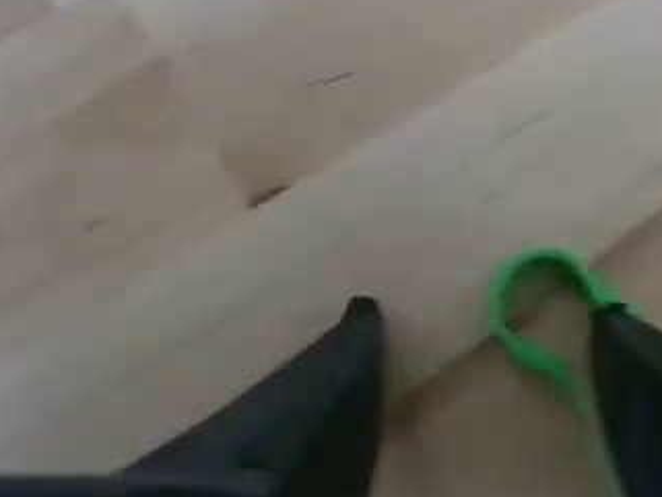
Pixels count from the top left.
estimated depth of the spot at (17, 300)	4.2 inches
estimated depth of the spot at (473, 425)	4.1 inches
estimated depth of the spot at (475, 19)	4.1 inches
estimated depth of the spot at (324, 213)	4.1 inches
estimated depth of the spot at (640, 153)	4.0 inches
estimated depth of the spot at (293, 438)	2.6 inches
